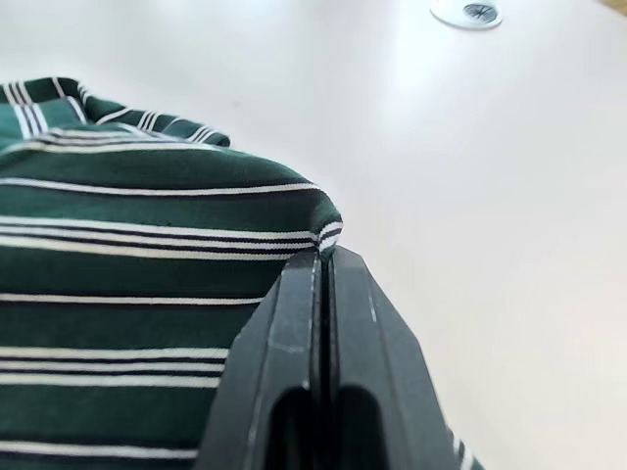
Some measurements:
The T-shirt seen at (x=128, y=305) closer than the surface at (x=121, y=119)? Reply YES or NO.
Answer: YES
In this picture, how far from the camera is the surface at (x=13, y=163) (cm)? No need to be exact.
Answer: 11 cm
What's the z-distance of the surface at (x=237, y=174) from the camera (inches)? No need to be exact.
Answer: 4 in
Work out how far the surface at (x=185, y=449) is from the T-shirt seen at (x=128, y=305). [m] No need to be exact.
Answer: 0.04 m
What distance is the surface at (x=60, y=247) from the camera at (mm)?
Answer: 92 mm
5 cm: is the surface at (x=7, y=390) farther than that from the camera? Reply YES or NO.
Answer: YES
